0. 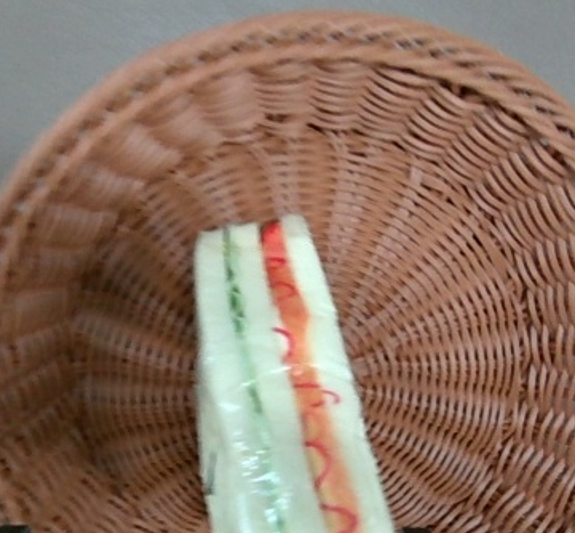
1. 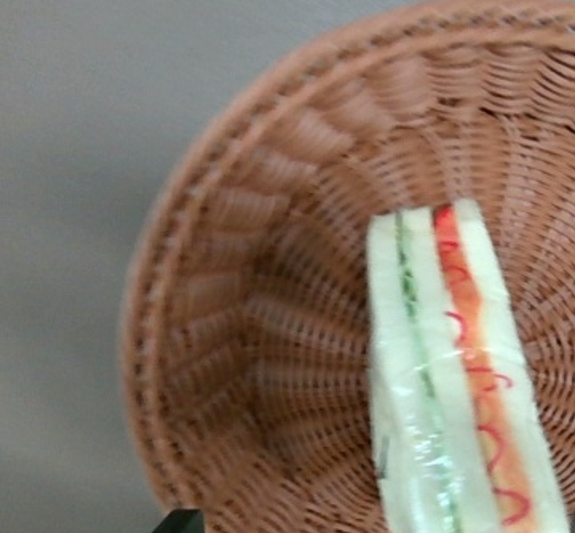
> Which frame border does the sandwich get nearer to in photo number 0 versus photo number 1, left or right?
left
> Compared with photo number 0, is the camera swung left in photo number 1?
yes
